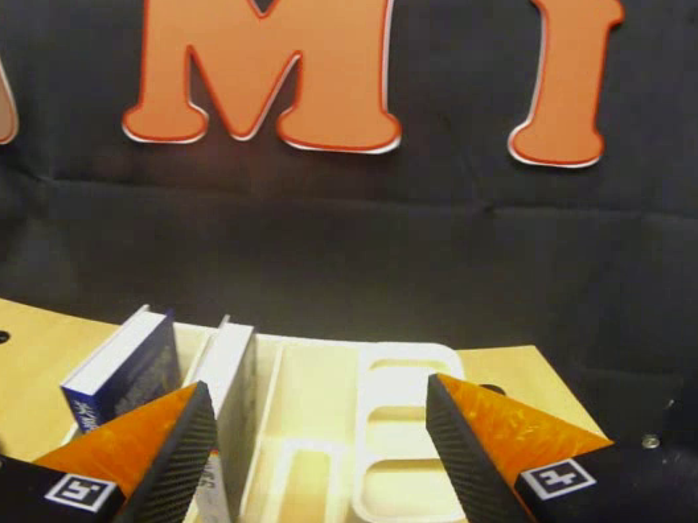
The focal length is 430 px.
The distance between the lens and the spot at pixel (69, 247) is 22.8 inches.
The bookshelf at (384, 491) appears at a camera distance of 11.1 inches.
The distance from the camera to the spot at pixel (82, 279) comes out to 24.1 inches.
The spot at pixel (413, 148) lies at roughly 19.6 inches from the camera.
